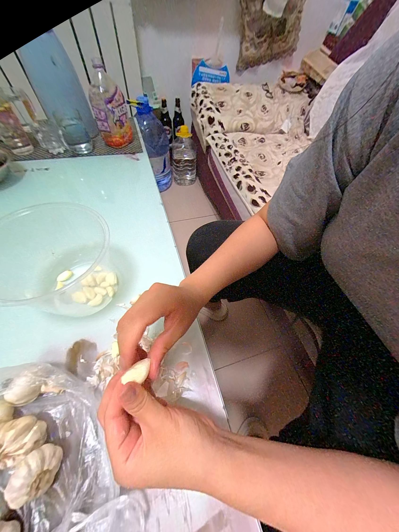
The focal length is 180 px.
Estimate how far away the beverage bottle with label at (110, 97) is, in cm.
56.8
